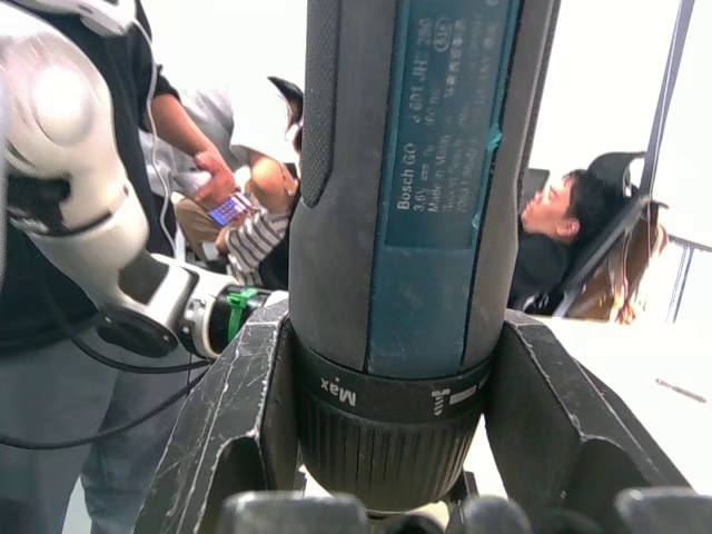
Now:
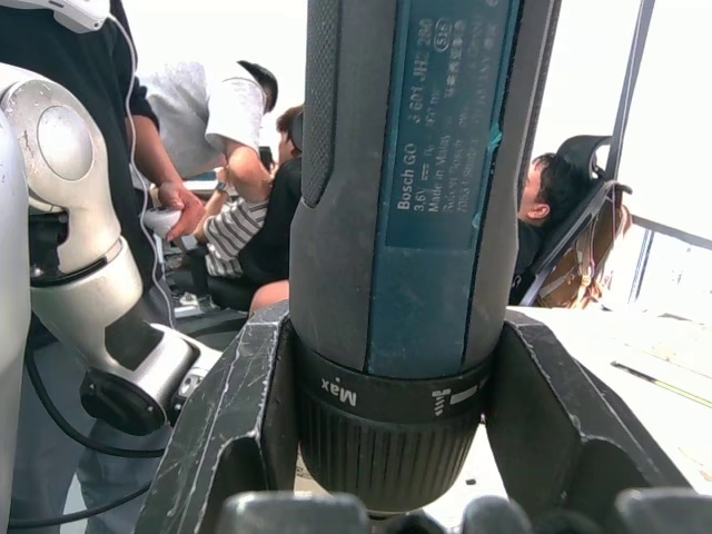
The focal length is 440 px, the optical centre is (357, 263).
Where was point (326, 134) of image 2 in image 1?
on the gripper
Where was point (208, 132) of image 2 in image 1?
[233, 143]
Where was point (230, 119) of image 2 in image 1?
[255, 130]
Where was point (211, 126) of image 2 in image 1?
[235, 136]
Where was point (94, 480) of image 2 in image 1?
[96, 485]
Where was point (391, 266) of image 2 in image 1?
moved
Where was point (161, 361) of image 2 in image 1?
moved
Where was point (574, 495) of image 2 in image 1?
on the gripper
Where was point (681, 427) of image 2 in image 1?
out of view
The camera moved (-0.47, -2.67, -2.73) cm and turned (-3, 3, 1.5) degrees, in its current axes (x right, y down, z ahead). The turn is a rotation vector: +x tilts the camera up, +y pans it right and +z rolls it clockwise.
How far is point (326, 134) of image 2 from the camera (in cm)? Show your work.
In image 1: it moves with the camera, so can't triangulate
Depth by eye ≈ 6.2 cm
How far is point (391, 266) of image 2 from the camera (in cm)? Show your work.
In image 1: it moved, so can't triangulate
Depth by eye ≈ 6.3 cm
